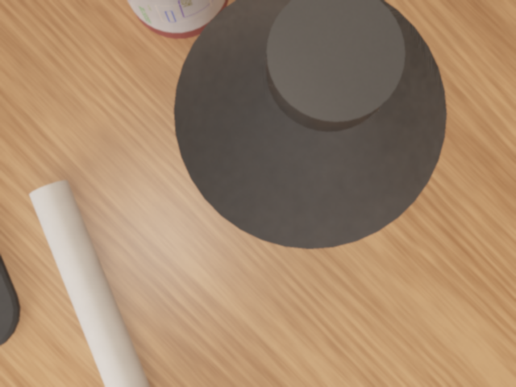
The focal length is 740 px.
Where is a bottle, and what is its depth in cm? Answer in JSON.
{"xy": [310, 118], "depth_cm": 16.1}
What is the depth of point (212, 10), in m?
0.446
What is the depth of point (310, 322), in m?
0.466
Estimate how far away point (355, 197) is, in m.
0.213
